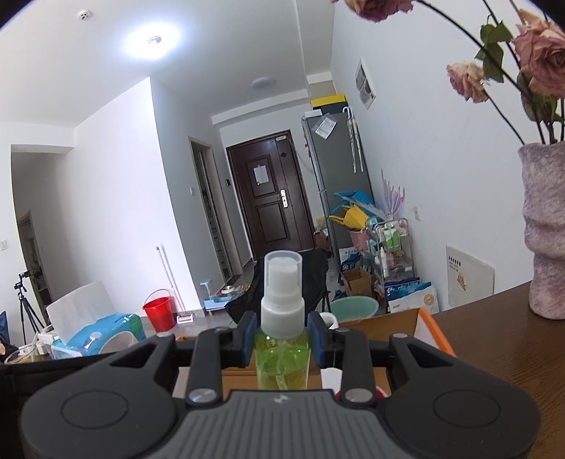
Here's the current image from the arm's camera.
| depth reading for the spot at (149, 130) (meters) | 2.42 |
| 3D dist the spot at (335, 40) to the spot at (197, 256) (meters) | 2.80 |
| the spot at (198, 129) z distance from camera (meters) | 3.59 |
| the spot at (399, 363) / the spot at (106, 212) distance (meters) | 3.27 |
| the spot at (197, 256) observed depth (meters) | 2.84 |
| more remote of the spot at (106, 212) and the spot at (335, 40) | spot at (106, 212) |
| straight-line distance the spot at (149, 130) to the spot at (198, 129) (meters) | 1.26 |
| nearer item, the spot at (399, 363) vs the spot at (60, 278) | spot at (399, 363) |
